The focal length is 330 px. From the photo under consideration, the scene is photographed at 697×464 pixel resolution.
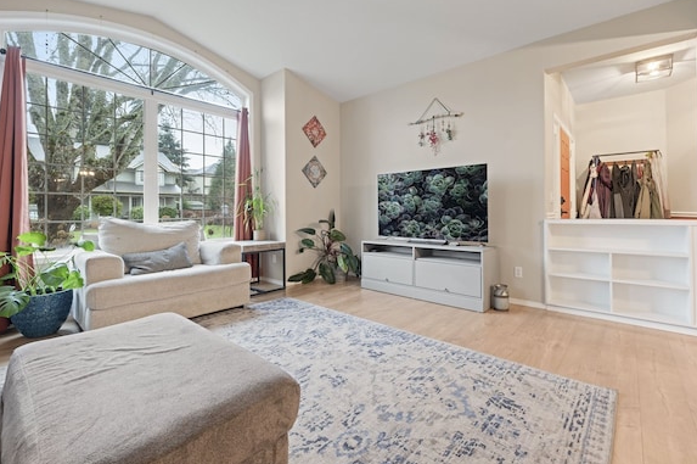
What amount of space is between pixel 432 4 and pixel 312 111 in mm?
2190

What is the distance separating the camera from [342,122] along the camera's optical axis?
5018 millimetres

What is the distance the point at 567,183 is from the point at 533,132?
1513 mm

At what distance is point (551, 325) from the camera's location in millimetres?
2771

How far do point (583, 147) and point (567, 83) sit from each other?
1336 millimetres

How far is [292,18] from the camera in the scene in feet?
11.1

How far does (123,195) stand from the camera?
363 centimetres

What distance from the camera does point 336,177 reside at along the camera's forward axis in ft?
16.4

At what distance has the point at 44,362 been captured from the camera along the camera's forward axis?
1286 mm

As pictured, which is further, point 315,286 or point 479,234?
point 315,286

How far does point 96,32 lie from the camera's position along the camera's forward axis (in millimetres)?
3415

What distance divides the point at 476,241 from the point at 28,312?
3838mm

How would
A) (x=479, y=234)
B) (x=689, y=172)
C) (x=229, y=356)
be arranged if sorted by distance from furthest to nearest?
1. (x=689, y=172)
2. (x=479, y=234)
3. (x=229, y=356)

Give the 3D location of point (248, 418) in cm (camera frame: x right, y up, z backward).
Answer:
(-30, -57, -103)

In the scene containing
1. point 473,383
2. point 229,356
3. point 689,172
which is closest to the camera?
point 229,356

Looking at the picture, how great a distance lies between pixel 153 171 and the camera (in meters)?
3.80

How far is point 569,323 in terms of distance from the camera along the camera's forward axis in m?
2.82

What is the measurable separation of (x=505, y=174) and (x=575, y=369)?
6.71ft

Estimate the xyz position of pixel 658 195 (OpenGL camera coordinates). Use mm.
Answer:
(4030, 477, -4136)

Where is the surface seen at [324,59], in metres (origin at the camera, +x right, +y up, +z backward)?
(-0.29, 2.12, -3.98)

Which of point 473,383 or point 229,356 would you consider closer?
point 229,356

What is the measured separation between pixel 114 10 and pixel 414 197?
3725 mm

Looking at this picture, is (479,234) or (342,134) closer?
(479,234)
